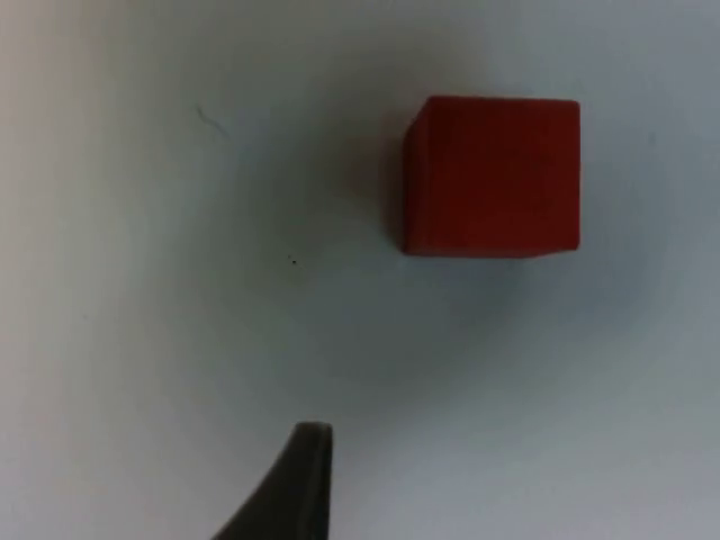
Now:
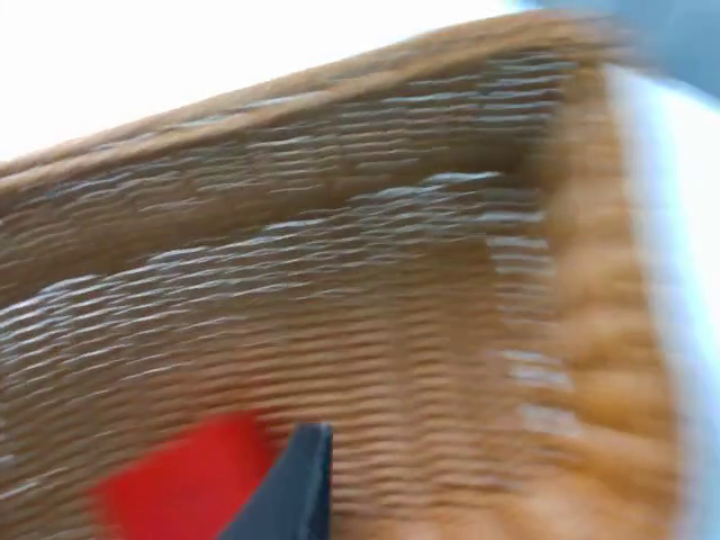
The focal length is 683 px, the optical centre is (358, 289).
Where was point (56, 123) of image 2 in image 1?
out of view
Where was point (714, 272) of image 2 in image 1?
out of view
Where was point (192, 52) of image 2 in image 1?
out of view
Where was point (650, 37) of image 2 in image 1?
out of view
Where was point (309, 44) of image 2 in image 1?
out of view
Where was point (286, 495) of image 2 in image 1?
on the gripper
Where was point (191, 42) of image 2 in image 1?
out of view
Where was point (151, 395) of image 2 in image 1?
out of view
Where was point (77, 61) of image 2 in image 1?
out of view
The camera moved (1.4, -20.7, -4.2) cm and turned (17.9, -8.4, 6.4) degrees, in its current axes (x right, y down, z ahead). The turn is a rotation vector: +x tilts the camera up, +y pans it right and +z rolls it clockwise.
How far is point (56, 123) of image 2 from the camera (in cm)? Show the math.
Match in image 1: out of view, so can't triangulate
Depth ~ 43.6 cm
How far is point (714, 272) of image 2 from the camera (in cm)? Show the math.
Match in image 1: out of view, so can't triangulate
Depth ~ 37.7 cm
